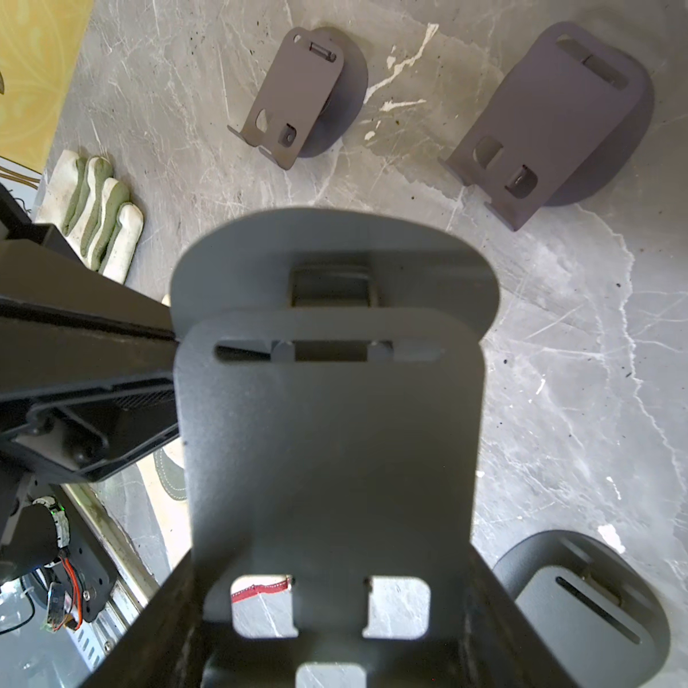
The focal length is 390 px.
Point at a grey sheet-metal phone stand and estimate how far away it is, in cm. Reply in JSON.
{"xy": [558, 130], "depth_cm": 20.2}
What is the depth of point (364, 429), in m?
0.069
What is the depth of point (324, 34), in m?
0.284
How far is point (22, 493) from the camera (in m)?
0.111
